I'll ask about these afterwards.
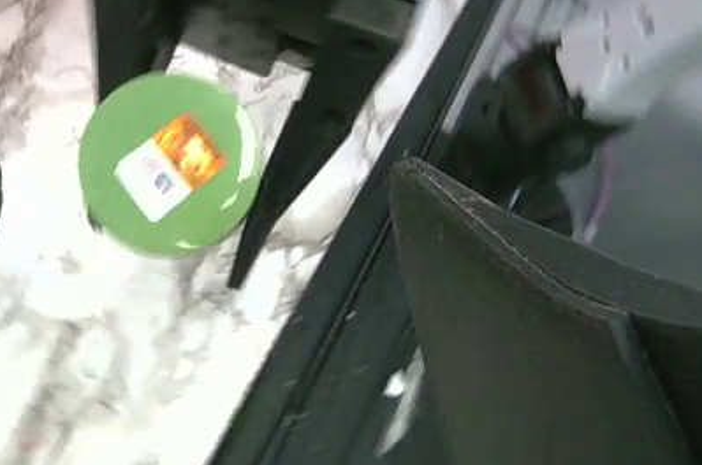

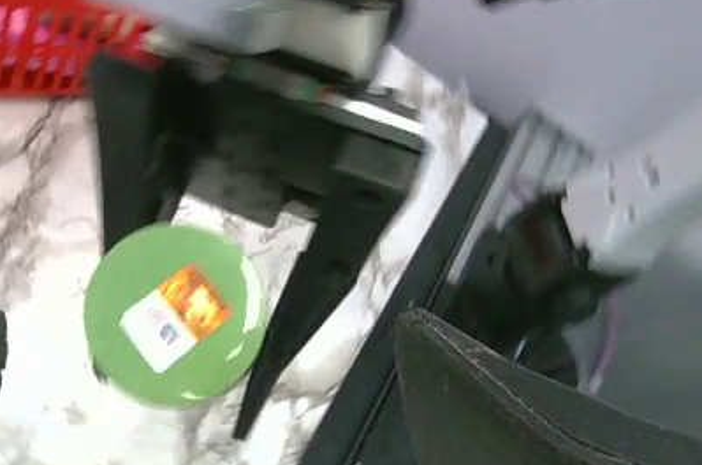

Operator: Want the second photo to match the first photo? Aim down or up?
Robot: down
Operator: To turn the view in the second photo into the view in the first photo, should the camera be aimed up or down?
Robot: down
